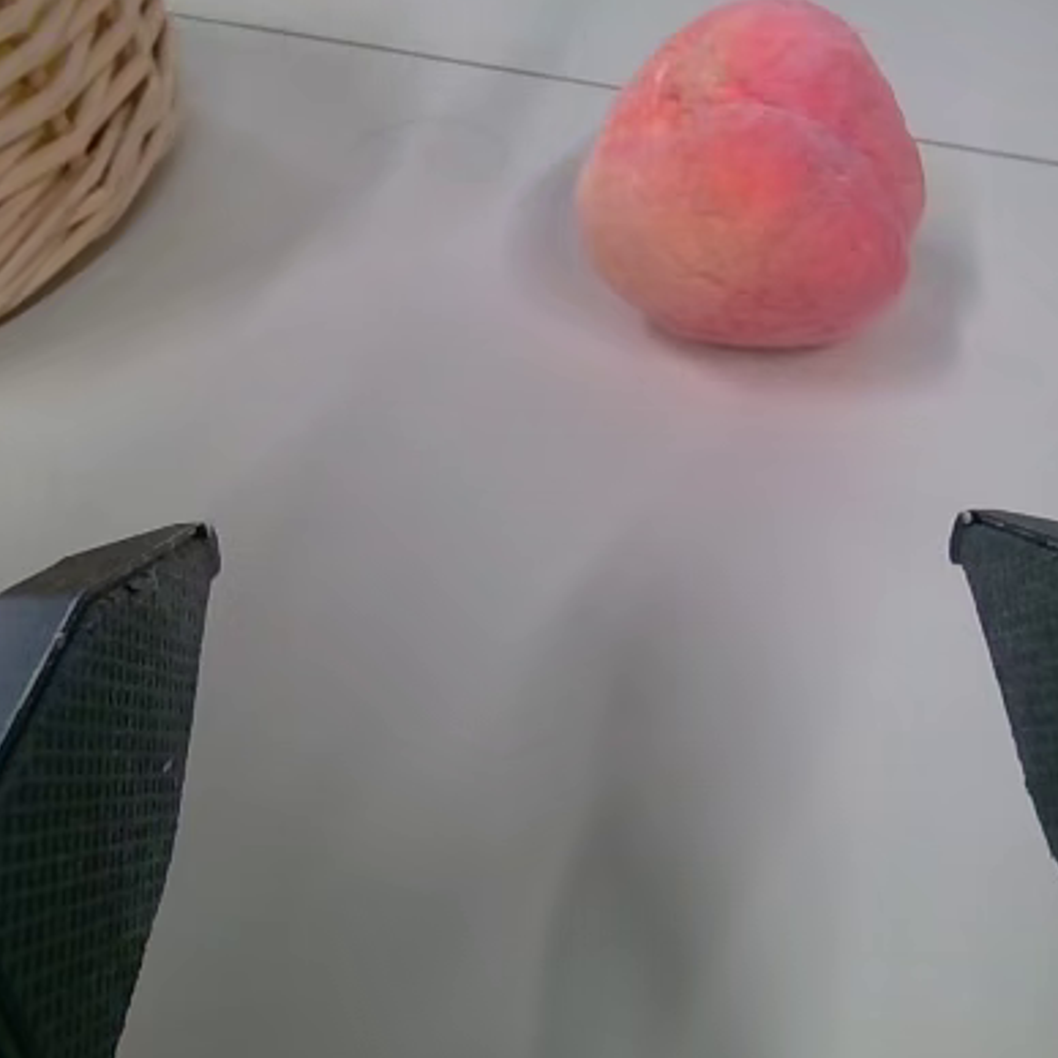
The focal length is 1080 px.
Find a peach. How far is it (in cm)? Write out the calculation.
Location: (753, 184)
Edges: (644, 70), (881, 307)
Apparent span = sqrt((881 - 644)^2 + (307 - 70)^2) = 335 px
Real span: about 6.4 cm
Depth = focal length * real span / apparent span = 1080 * 6.4 / 335 = 20.6 cm
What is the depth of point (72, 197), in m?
0.235
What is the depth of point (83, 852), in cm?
6.9
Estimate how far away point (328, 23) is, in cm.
32.7
